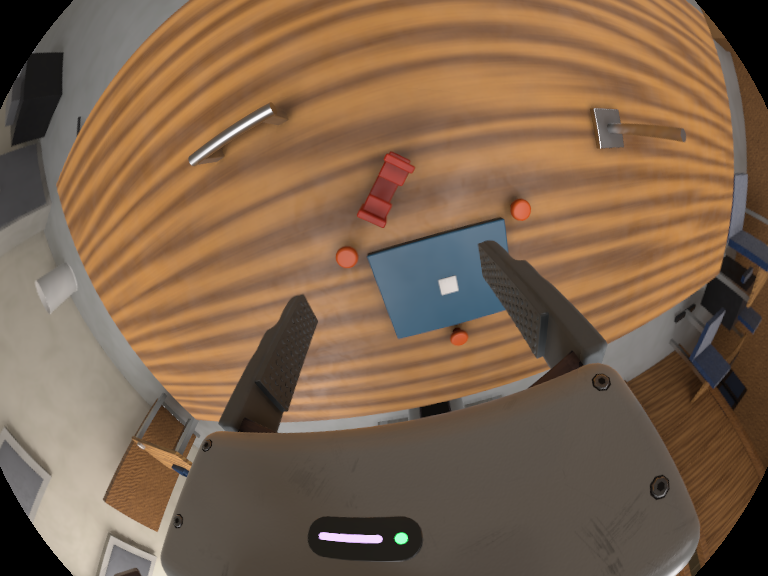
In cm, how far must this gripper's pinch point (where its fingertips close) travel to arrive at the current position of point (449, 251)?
18.4

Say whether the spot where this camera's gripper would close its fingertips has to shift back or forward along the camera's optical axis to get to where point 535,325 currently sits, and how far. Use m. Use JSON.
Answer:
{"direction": "back", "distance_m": 0.069}

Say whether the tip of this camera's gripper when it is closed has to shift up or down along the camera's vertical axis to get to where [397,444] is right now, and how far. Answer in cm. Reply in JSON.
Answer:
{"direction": "down", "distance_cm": 3.0}

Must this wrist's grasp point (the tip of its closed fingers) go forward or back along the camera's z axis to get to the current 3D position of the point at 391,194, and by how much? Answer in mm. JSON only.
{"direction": "forward", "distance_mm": 133}

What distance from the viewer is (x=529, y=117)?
0.228m

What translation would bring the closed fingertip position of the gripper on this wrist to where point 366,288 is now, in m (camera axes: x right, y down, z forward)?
(-0.029, 0.002, 0.203)

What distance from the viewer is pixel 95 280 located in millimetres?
350

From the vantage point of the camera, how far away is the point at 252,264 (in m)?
0.332

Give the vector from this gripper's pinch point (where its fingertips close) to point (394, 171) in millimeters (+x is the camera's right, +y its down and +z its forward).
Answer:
(5, -109, 79)

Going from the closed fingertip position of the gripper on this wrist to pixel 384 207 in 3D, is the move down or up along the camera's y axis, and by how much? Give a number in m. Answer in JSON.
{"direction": "up", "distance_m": 0.078}

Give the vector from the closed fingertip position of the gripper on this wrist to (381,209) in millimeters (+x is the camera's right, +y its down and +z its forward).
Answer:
(-7, -76, 98)

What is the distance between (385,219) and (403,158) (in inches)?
3.13

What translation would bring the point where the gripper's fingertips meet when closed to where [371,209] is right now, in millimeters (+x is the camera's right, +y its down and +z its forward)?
(-17, -76, 98)

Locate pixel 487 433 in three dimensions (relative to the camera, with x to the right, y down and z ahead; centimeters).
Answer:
(1.8, 2.5, 3.7)

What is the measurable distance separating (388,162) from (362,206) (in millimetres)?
55

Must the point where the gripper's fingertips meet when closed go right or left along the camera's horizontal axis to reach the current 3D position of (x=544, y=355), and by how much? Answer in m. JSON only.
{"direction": "right", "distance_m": 0.056}

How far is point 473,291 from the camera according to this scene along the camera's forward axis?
335 millimetres

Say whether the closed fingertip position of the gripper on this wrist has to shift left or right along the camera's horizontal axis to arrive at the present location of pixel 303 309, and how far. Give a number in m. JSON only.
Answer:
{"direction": "left", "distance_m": 0.052}

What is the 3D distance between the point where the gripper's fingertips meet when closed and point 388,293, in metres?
0.192

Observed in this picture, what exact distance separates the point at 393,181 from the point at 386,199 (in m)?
0.052
